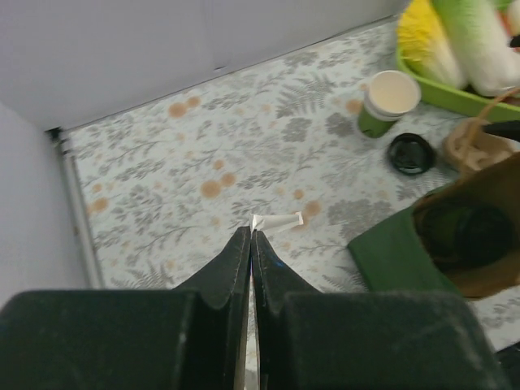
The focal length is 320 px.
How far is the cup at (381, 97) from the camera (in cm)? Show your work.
Actual size: about 8.3 cm
Endpoints: (368, 82), (399, 118)
Size in the image = sqrt((399 - 368)^2 + (118 - 82)^2) = 48 px
Distance = focal length * actual size / size in the image = 320 * 8.3 / 48 = 55.3 cm
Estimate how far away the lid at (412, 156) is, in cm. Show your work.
Actual size: about 9.2 cm
Endpoints: (394, 138), (427, 171)
Size in the image = sqrt((427 - 394)^2 + (171 - 138)^2) = 47 px
Distance = focal length * actual size / size in the image = 320 * 9.2 / 47 = 62.6 cm
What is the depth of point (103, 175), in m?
0.659
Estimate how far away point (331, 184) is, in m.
0.636
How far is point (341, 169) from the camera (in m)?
0.646
